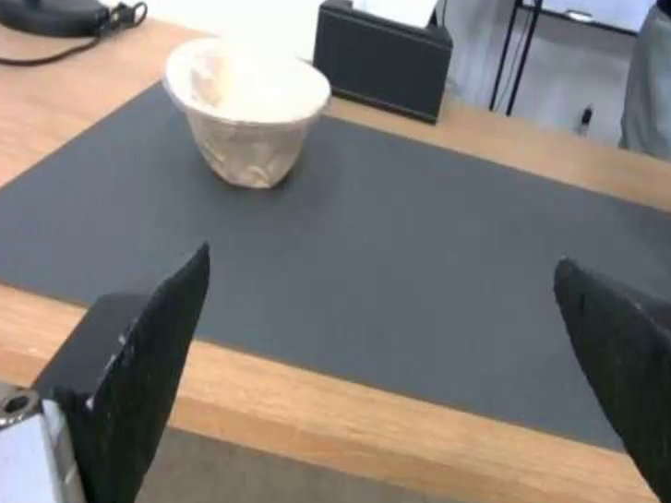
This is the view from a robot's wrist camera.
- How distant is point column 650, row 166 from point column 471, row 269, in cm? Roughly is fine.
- 55 cm
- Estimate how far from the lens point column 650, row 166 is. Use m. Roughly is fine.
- 0.74 m
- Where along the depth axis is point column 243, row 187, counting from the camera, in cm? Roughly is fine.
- 42 cm
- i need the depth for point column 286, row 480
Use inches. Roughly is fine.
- 47 in
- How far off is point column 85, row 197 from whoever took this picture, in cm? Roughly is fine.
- 36 cm
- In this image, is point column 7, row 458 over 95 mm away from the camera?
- no
